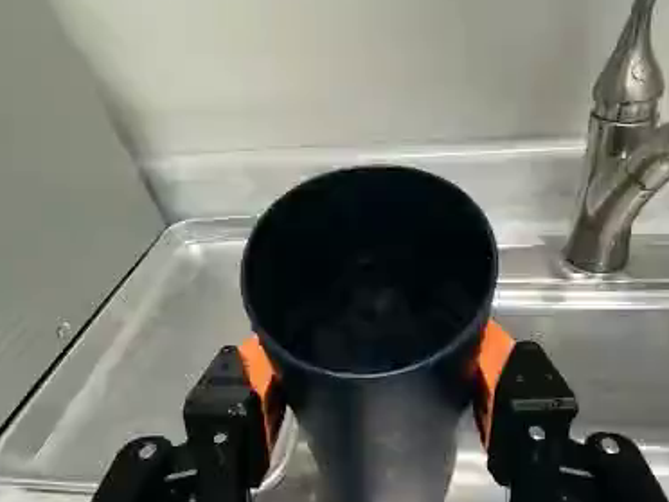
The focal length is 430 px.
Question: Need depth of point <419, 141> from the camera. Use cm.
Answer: Its depth is about 47.5 centimeters.

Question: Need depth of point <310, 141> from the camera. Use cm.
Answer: Its depth is about 50.6 centimeters.

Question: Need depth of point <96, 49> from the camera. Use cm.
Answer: Its depth is about 49.3 centimeters.

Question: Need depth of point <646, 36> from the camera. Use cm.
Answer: Its depth is about 27.7 centimeters.

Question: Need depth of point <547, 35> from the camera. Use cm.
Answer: Its depth is about 38.3 centimeters.

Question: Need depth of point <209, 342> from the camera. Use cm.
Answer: Its depth is about 43.6 centimeters.

